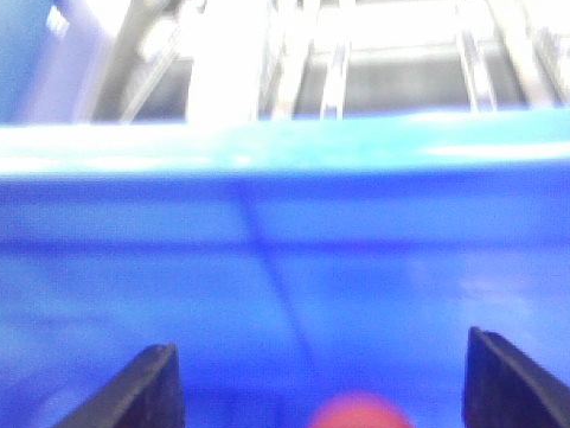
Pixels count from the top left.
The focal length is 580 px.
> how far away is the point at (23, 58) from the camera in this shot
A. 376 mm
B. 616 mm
A. 376 mm
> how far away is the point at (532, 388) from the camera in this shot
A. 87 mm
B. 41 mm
A. 87 mm
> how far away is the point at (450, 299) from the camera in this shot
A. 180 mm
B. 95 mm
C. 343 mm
A. 180 mm
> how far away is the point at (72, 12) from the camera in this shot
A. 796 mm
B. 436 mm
B. 436 mm
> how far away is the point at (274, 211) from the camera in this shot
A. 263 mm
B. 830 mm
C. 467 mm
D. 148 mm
D. 148 mm
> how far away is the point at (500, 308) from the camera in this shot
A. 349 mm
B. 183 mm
B. 183 mm
